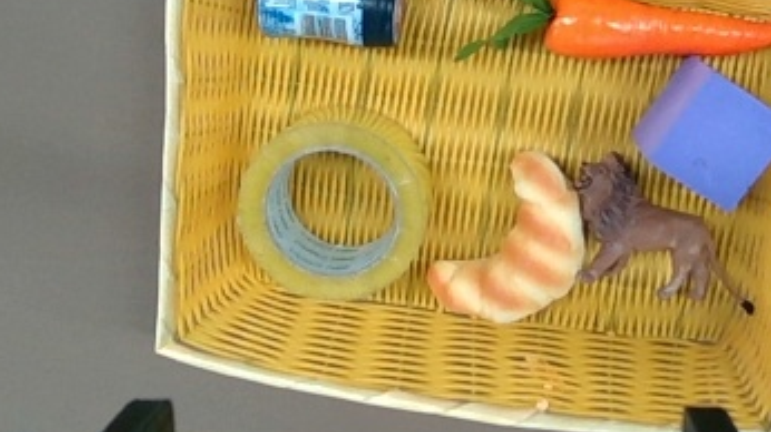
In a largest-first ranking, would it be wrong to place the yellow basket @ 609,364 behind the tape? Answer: yes
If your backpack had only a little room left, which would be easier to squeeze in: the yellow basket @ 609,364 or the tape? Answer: the tape
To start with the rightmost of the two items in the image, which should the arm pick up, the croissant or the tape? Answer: the croissant
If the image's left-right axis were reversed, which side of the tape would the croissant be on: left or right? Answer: left
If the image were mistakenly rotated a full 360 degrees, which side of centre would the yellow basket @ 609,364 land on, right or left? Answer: right
